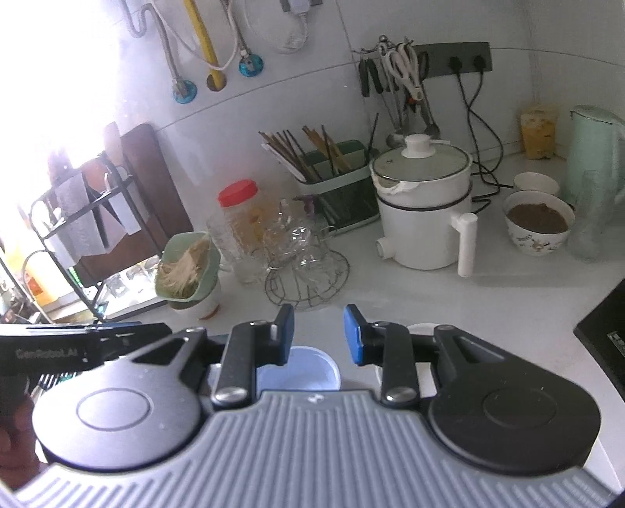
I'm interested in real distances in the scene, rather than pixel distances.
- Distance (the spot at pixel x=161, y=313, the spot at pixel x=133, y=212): 24.6cm
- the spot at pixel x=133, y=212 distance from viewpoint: 48.4cm
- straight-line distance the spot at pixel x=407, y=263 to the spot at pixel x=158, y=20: 70.8cm
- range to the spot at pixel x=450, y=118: 66.0cm
